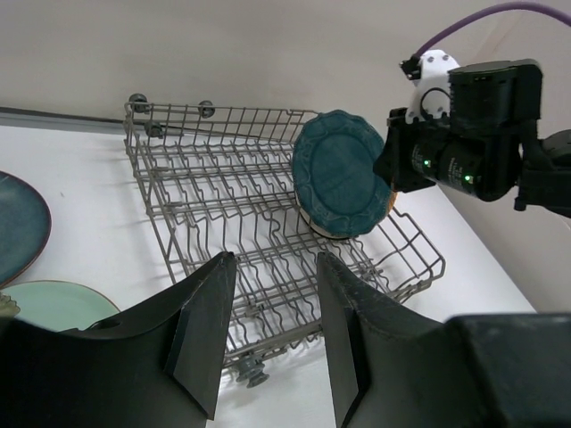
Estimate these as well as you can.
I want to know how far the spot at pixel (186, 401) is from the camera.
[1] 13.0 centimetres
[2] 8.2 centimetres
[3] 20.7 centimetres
2
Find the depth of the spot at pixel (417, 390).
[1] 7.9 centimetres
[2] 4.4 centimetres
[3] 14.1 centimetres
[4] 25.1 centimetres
2
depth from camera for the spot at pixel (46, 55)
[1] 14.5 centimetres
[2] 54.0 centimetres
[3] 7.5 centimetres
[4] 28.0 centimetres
2
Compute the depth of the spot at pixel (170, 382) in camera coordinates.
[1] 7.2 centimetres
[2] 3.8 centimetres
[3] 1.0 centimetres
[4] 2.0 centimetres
1
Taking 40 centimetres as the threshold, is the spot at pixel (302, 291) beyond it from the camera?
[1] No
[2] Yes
2
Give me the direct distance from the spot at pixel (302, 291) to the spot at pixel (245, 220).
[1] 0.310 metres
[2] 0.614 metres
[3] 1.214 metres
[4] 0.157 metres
4
